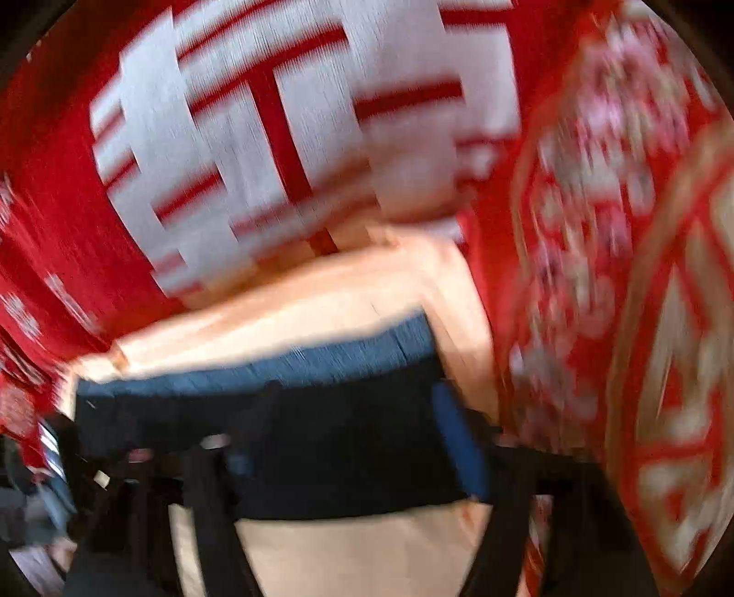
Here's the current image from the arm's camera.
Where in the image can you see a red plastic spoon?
There isn't a red plastic spoon in this view.
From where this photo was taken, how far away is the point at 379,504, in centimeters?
~17.7 centimetres
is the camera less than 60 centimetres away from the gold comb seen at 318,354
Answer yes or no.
I can't tell, because I don't see any gold comb.
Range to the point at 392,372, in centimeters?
~21.3 centimetres
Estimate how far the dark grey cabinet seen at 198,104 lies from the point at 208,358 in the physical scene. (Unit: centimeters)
I can't spot any dark grey cabinet.
